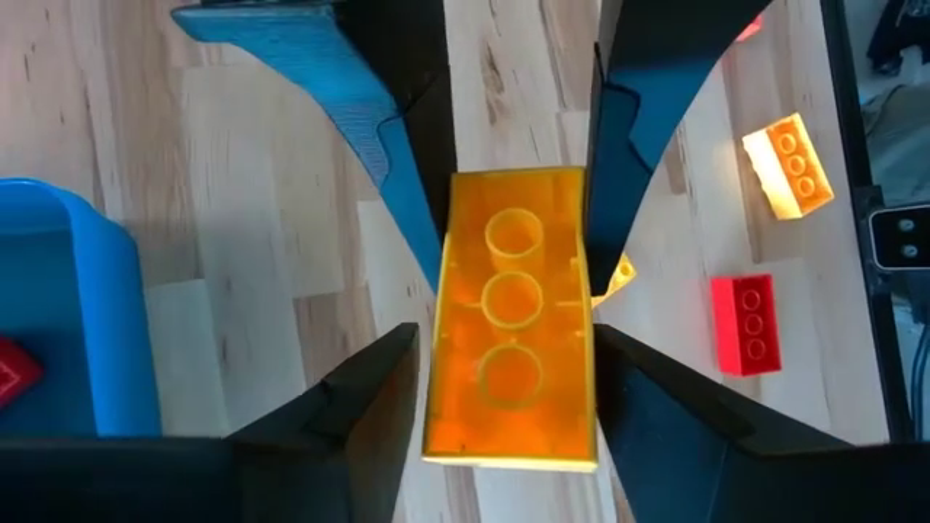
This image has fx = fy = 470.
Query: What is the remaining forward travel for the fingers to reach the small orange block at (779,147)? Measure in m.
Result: 0.227 metres.
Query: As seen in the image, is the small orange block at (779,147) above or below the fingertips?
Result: Above.
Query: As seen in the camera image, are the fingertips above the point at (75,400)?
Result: Yes.
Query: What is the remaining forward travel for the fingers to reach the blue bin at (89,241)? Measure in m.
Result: 0.091 metres.
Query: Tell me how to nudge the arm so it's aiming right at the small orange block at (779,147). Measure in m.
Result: Right by 0.199 metres, then up by 0.023 metres.
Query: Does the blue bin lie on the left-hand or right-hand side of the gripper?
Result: Left.
